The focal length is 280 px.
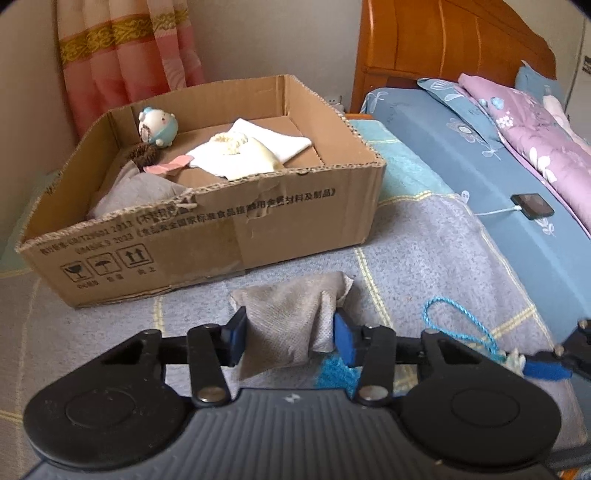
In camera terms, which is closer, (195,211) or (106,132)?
(195,211)

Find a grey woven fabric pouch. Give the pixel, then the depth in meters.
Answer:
(292, 325), 0.134 meters

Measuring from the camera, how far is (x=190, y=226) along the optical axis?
14.8 cm

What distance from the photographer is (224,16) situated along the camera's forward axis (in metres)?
0.675

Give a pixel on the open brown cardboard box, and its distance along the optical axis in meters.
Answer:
(229, 229), 0.159 meters

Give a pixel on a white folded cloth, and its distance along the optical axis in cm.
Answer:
(273, 140), 27.4 cm

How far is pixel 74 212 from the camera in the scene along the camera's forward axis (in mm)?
192

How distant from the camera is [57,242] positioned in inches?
4.70

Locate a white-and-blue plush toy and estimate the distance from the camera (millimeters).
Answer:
[159, 127], 266 millimeters

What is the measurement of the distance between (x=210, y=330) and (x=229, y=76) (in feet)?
3.372

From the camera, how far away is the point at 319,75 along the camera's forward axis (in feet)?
3.139

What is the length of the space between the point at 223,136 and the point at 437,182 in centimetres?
24.8

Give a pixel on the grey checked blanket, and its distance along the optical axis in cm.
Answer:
(425, 259), 20.8 cm

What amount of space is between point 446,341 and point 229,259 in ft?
0.458

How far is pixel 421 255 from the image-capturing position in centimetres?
21.0

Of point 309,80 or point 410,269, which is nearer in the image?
point 410,269

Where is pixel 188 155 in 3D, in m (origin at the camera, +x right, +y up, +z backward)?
(-0.111, 0.099, -0.269)

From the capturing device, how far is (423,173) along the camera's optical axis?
291 millimetres

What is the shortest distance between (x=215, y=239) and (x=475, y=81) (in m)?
1.010

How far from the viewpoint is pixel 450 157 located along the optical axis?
0.598m

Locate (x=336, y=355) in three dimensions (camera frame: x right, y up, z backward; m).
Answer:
(0.026, -0.064, -0.156)

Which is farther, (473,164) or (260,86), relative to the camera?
(473,164)
